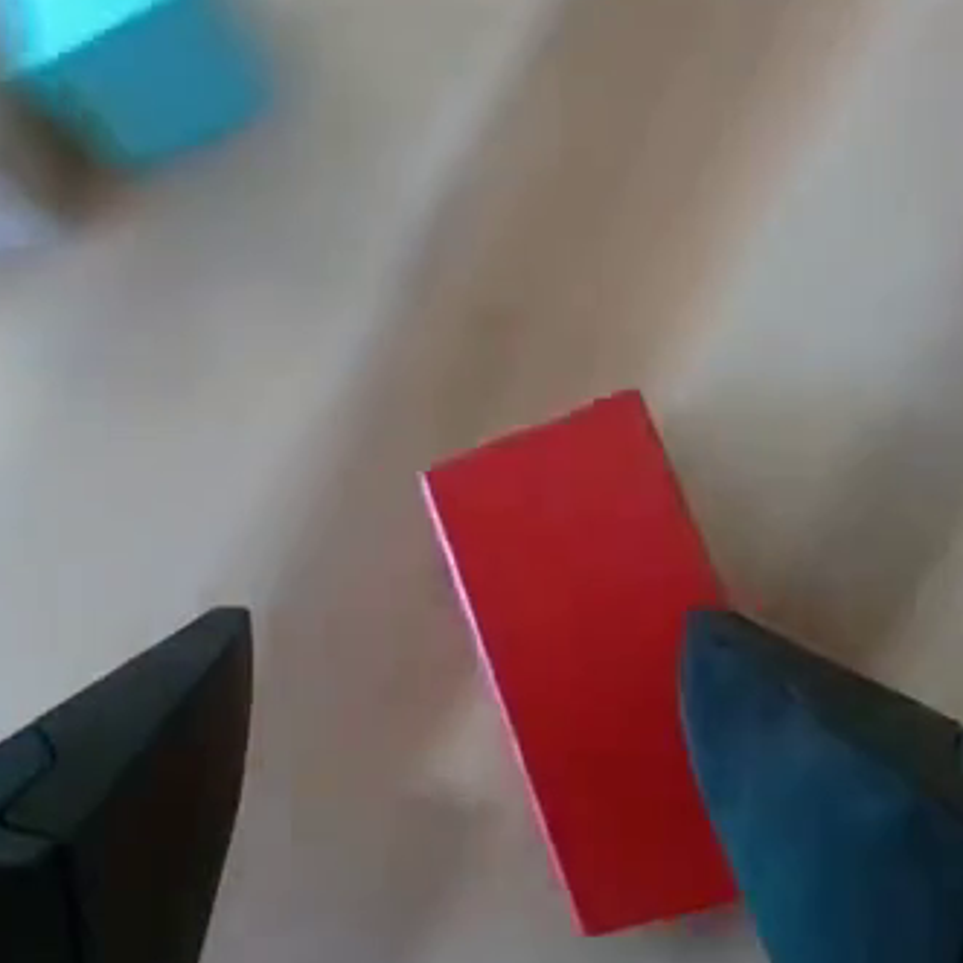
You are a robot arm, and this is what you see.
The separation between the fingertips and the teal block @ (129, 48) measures 10.0 centimetres.
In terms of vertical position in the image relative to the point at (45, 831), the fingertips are further up.
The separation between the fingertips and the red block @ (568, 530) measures 2.0 centimetres.
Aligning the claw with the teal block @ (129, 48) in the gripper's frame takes 4.8 centimetres to the left and 6.9 centimetres up.
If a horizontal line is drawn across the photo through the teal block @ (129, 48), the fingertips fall below it.
